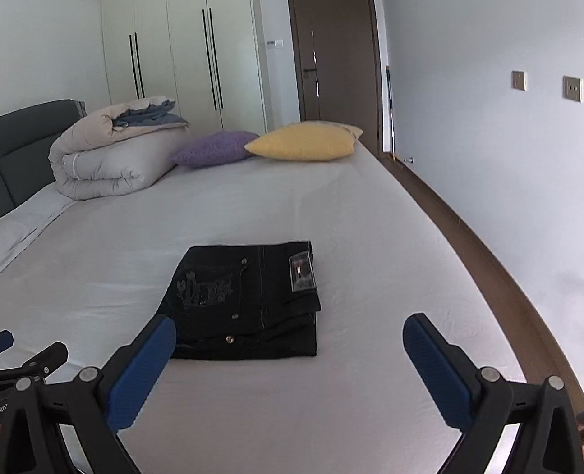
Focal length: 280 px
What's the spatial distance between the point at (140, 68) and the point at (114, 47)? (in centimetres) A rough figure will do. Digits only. 49
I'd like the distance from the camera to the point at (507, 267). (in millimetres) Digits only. 1229
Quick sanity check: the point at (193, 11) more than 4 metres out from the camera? No
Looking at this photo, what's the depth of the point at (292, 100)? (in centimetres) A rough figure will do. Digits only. 287
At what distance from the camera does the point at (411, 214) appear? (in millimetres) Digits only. 711
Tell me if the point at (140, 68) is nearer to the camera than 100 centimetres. No
